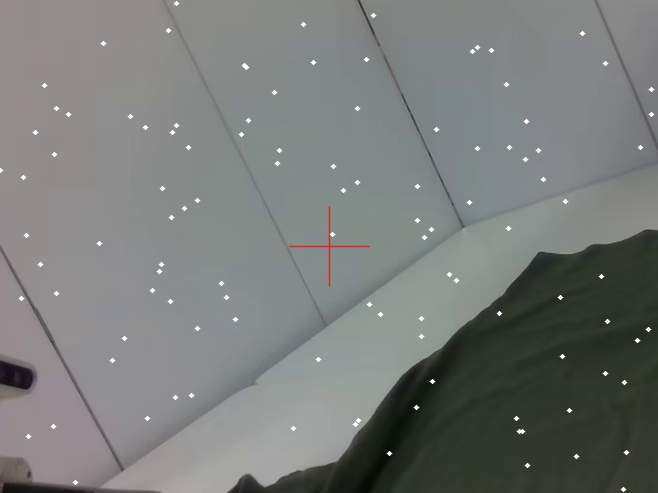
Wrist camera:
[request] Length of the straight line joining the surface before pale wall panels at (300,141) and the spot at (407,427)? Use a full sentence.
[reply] The Euclidean distance from the surface before pale wall panels at (300,141) to the spot at (407,427) measures 0.720 metres.
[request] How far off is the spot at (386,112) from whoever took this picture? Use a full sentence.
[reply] The photo places the spot at (386,112) at a depth of 1.304 metres.
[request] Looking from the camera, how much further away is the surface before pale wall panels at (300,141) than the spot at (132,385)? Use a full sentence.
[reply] Behind the spot at (132,385), at a greater camera distance, sits the surface before pale wall panels at (300,141), by 0.263 metres.
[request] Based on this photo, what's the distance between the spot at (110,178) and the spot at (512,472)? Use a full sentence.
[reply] The direct distance between the spot at (110,178) and the spot at (512,472) works out to 0.723 metres.
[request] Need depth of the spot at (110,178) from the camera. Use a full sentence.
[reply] The camera sees the spot at (110,178) at a depth of 0.977 metres.
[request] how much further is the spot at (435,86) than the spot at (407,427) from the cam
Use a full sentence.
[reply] The camera's distance to the spot at (435,86) is greater than its distance to the spot at (407,427) by 0.727 metres.
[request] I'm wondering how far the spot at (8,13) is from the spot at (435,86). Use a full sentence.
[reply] The segment joining the spot at (435,86) and the spot at (8,13) has a length of 0.697 metres.
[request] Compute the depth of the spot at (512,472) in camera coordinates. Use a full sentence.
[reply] The distance between the lens and the spot at (512,472) is 0.429 metres.
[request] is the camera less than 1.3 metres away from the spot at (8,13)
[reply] Yes
